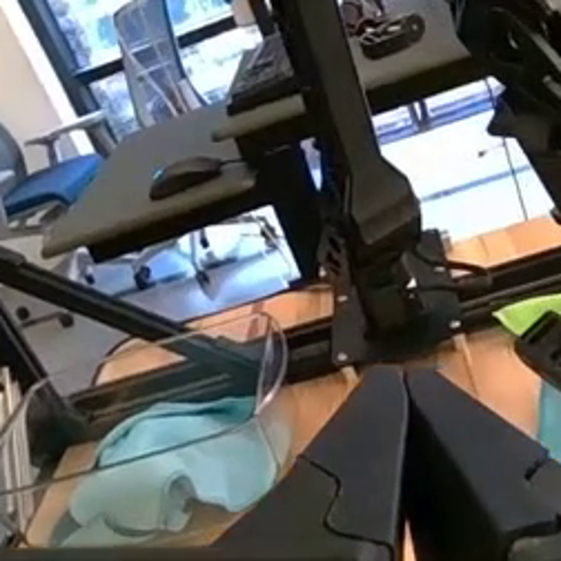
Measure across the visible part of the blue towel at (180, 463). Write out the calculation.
True span ~ 15.8 cm
Endpoints: (73, 498), (268, 436)
Apparent span = sqrt((268 - 73)**2 + (498 - 436)**2) = 205 px
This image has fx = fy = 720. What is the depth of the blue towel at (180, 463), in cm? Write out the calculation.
Distance from the camera = focal length * true span / apparent span = 720 * 15.8 / 205 = 55.5 cm
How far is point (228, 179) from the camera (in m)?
1.135
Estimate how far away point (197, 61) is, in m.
3.481
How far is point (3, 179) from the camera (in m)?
3.183
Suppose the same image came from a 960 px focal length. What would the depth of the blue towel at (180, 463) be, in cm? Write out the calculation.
Distance from the camera = focal length * true span / apparent span = 960 * 15.8 / 205 = 74.0 cm
